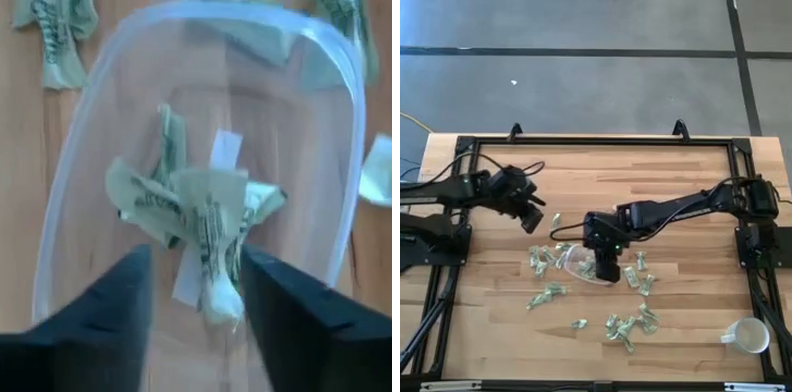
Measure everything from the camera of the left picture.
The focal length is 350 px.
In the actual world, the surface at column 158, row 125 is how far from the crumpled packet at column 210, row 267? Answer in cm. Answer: 7.1 centimeters
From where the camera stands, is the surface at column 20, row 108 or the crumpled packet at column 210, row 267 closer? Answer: the crumpled packet at column 210, row 267
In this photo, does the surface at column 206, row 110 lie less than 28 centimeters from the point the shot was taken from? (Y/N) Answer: Y
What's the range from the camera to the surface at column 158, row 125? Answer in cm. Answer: 17.0 centimeters
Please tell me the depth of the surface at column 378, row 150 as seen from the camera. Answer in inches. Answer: 5.8 inches
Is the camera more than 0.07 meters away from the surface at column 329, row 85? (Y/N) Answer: Y
